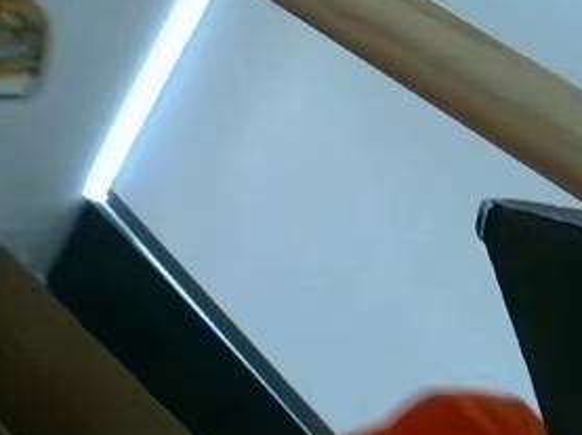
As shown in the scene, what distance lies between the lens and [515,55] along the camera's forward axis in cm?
24.2

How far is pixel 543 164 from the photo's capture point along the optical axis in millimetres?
234

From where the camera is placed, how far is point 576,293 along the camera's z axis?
8.9cm

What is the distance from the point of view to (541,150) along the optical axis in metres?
0.232
